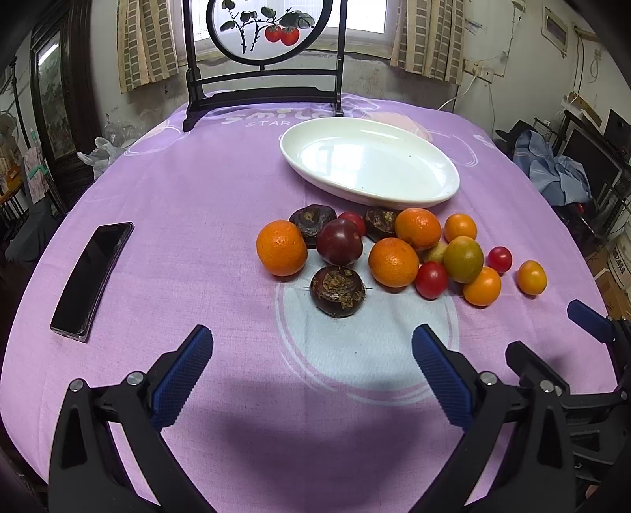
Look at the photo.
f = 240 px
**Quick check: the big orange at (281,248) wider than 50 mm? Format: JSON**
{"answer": false}

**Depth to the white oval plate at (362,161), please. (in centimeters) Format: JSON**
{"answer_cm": 33.0}

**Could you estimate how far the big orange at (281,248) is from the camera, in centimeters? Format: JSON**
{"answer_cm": 18.1}

